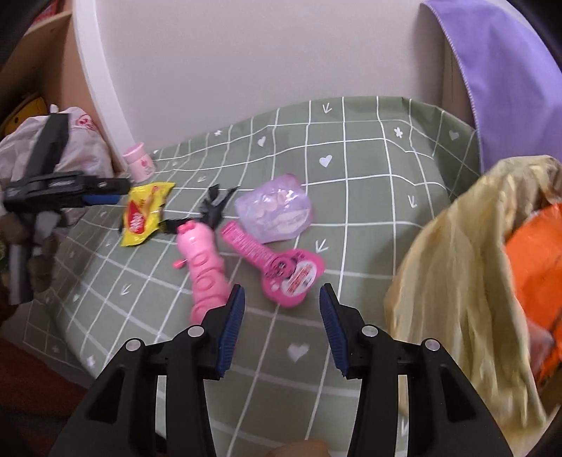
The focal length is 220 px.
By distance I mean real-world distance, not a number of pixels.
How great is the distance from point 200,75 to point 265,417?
0.442 m

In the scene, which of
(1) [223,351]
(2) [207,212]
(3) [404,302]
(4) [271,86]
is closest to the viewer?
(1) [223,351]

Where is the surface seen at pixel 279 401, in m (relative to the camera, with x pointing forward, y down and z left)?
(0.122, 0.117, 0.001)

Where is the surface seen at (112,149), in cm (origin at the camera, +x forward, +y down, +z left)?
(37.1, -20.4, 40.0)

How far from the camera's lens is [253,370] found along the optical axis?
0.139 meters

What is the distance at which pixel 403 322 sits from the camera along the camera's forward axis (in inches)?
4.23

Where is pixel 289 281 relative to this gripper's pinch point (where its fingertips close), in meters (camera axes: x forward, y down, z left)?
(0.032, -0.003, -0.005)

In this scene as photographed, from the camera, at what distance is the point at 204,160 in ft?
1.134

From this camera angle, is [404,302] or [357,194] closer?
[404,302]

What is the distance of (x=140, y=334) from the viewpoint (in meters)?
0.161

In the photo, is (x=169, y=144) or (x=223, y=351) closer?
(x=223, y=351)

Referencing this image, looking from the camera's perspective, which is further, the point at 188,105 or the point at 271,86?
the point at 188,105

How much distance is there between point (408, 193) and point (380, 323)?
0.418 feet

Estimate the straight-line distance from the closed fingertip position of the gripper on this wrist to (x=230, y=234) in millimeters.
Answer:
81

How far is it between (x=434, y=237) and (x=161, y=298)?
0.800 feet

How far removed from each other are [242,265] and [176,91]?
34.3cm

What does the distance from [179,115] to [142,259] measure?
28.5 centimetres

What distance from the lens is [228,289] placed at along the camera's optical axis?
17.1 centimetres

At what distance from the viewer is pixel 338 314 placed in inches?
3.49

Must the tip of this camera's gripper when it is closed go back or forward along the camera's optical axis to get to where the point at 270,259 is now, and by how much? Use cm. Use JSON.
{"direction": "forward", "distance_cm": 4.4}

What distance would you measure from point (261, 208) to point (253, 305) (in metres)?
0.100

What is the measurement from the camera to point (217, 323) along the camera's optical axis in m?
0.082

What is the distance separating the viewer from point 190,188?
0.989 feet

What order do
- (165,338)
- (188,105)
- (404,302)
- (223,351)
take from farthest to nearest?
(188,105)
(165,338)
(404,302)
(223,351)

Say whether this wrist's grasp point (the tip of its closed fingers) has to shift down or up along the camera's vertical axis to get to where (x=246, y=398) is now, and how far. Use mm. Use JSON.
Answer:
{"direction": "down", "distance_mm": 81}

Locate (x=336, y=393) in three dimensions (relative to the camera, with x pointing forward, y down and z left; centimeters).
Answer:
(12.1, 11.0, -3.9)

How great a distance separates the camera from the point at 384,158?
0.667 ft
